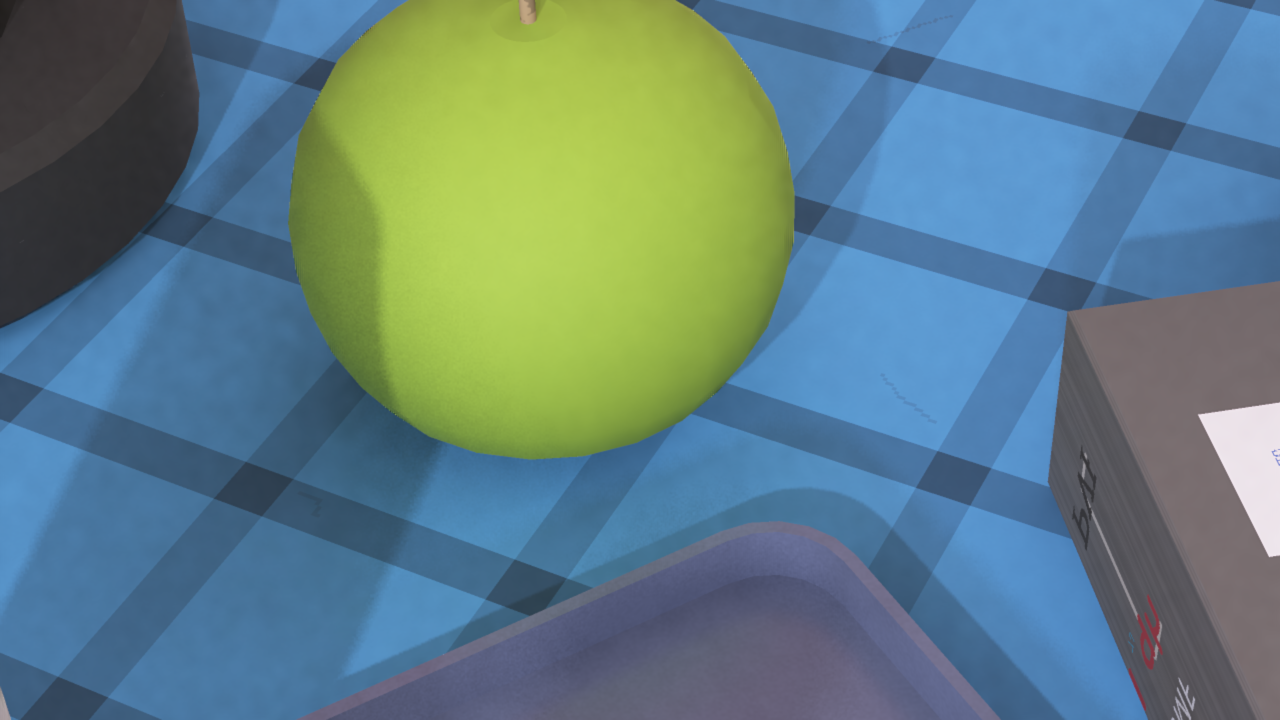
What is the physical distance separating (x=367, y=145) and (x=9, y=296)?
9.6cm

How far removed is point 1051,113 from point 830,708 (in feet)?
0.518

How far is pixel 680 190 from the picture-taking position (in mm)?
363

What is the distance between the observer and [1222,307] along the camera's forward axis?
1.224ft

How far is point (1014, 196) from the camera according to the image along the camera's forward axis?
17.95 inches

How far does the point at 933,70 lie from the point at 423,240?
160mm

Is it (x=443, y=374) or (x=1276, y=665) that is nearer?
(x=1276, y=665)

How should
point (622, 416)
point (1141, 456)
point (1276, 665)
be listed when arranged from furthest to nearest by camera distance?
1. point (622, 416)
2. point (1141, 456)
3. point (1276, 665)

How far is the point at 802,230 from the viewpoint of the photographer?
45.1 cm

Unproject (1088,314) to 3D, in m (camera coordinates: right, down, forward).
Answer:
(0.068, -0.007, 0.373)

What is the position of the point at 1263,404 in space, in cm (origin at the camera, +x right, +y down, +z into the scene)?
(9.1, 0.7, 35.7)

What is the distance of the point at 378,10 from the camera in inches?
19.99

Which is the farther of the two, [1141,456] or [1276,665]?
[1141,456]

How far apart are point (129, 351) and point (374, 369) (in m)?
0.073

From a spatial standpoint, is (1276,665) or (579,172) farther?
(579,172)

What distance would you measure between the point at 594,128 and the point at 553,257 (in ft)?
0.066

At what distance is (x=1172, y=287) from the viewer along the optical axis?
1.429 feet

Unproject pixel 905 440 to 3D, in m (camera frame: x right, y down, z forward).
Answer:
(0.044, 0.013, 0.409)

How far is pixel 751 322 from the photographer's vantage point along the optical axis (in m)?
0.382

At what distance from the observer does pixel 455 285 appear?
360 mm

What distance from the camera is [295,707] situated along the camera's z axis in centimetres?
37.1

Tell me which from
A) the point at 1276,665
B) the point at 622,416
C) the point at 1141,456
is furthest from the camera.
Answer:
the point at 622,416

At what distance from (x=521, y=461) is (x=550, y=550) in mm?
21
